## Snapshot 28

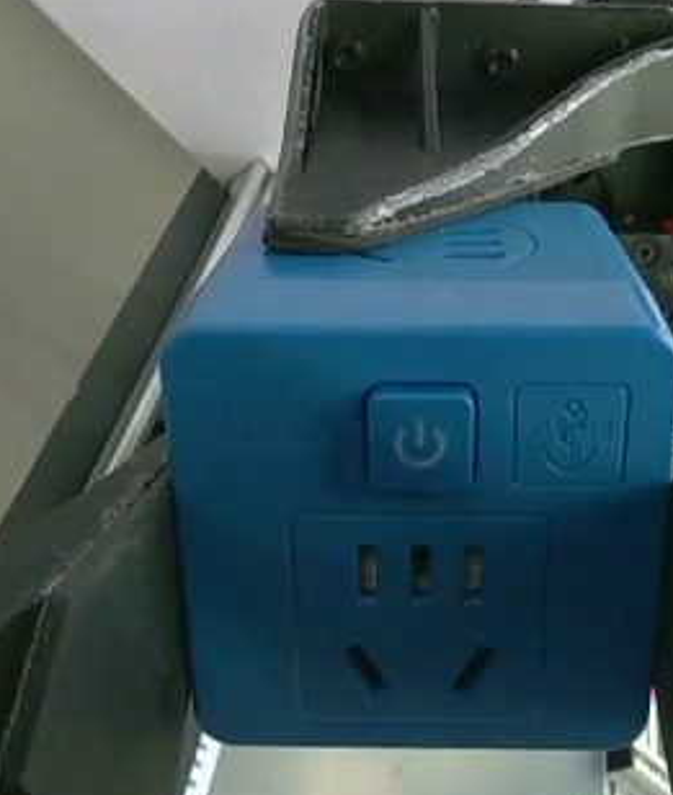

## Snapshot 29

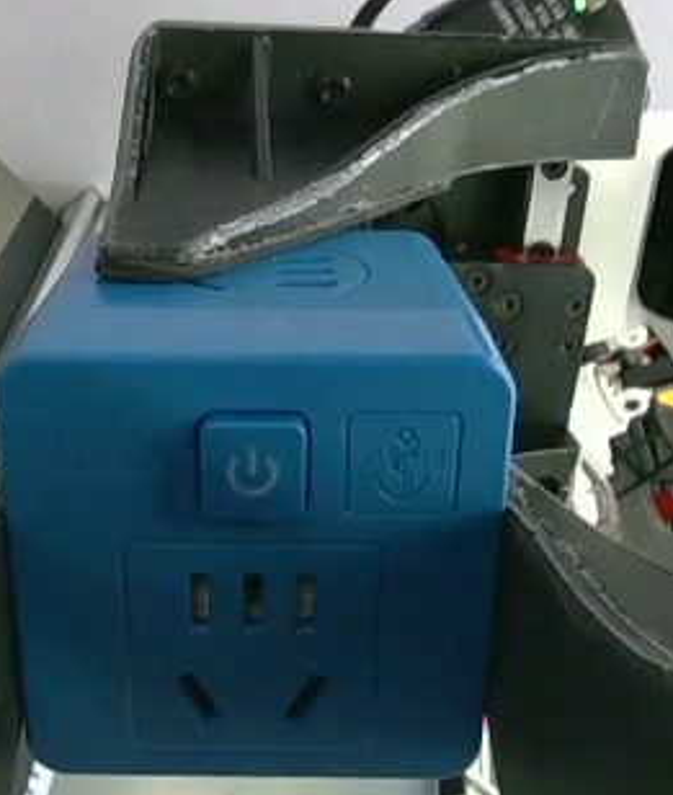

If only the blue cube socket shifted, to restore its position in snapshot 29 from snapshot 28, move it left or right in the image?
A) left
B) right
A) left
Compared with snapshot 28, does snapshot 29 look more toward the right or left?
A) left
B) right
B) right
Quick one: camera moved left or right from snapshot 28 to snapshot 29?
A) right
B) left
A) right
